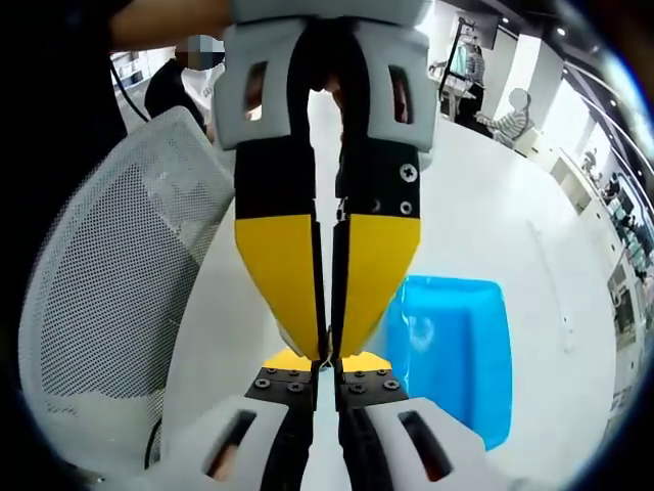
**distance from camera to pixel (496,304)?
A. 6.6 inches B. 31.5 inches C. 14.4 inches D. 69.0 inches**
A.

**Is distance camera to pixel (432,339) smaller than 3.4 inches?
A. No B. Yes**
A.

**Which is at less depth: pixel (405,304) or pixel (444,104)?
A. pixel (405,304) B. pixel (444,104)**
A.

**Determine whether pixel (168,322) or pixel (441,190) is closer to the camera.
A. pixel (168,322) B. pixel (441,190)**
A.

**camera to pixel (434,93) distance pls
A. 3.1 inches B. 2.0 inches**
B.

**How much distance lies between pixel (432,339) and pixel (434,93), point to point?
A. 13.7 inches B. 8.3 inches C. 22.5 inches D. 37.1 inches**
B.

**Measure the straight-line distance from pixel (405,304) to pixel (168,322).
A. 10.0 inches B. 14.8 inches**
A.

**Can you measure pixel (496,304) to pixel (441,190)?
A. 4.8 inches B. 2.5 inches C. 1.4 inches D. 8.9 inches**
D.

